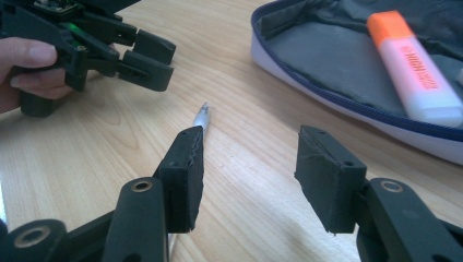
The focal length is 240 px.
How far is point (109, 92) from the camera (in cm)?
24.7
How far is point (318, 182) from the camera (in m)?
0.082
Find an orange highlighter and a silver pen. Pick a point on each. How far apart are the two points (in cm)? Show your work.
Orange highlighter: at (431, 102), depth ≈ 13.8 cm
Silver pen: at (203, 116), depth ≈ 18.6 cm
Difference across the image ≈ 13.9 cm
Depth difference = 18.6 − 13.8 = 4.8 cm
Straight-line distance = √(difference across the image² + depth difference²) = √(13.9² + 4.8²) = 14.7 cm
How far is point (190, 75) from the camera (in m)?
0.240
